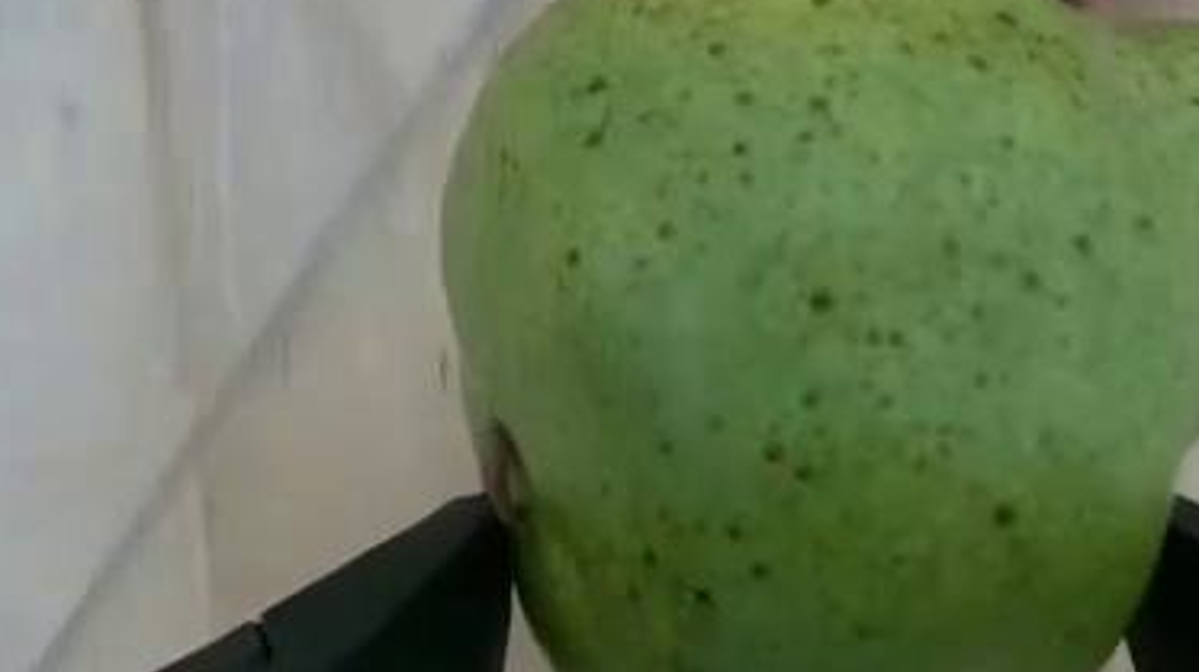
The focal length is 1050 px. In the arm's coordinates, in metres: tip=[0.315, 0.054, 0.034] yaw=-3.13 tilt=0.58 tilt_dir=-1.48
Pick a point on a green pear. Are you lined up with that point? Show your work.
Green pear: pixel (882, 352)
Spot straight below the gripper: (810, 534)
Error right in the picture ≈ 0.003 m
Error up in the picture ≈ 0.011 m
Picture right, in the arm's axes = (cos(yaw), sin(yaw)) = (cos(-3.13), sin(-3.13)) = (-1.000, -0.012)
Picture up, in the arm's axes = (-sin(yaw), cos(yaw)) = (0.012, -1.000)
Move = error right × picture right + error up × picture up = 0.003 × (-1.000, -0.012) + 0.011 × (0.012, -1.000) = (-0.003, -0.011) m
Target = tip + move = (0.315, 0.054) + (-0.003, -0.011) = (0.312, 0.043) m
Length of the move = √((-0.003)² + (-0.011)²) = 0.011 m
Lined up (within 0.02 m)? 0.011 < 0.02, so yes
